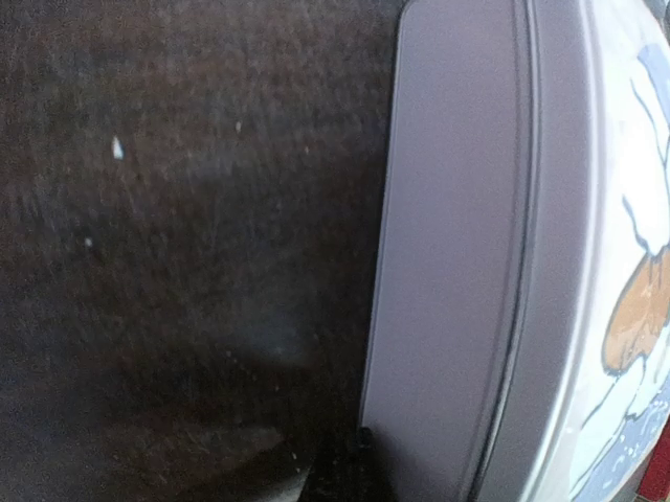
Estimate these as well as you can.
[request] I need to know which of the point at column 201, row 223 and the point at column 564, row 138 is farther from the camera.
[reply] point at column 201, row 223
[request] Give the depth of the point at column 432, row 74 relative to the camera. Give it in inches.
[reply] 3
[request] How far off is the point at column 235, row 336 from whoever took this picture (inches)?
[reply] 3
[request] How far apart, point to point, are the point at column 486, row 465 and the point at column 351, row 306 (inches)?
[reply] 2
